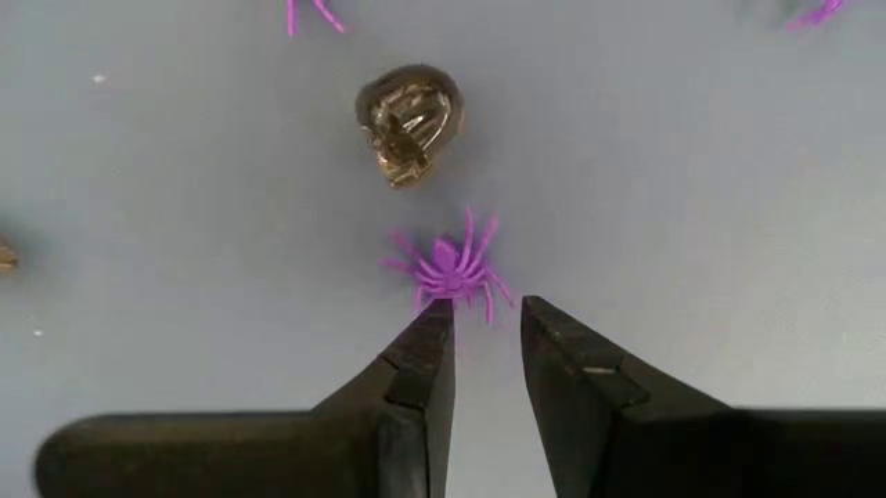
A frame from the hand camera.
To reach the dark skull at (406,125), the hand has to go left.
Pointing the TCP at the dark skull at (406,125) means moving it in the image up.
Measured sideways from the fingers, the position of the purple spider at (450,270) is 8 millimeters to the left.
